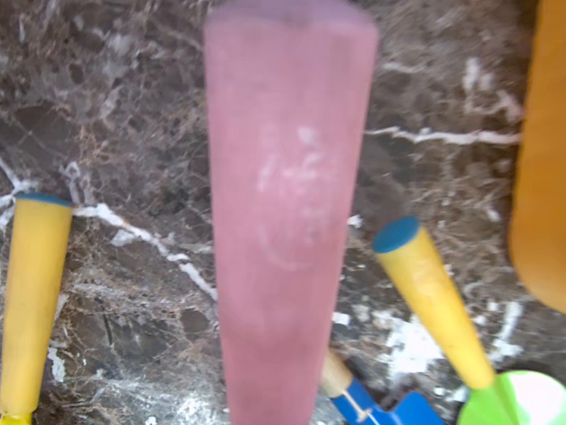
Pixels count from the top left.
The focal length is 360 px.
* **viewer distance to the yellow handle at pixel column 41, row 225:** 17.2 cm.
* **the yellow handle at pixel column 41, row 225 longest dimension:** 10.1 cm.
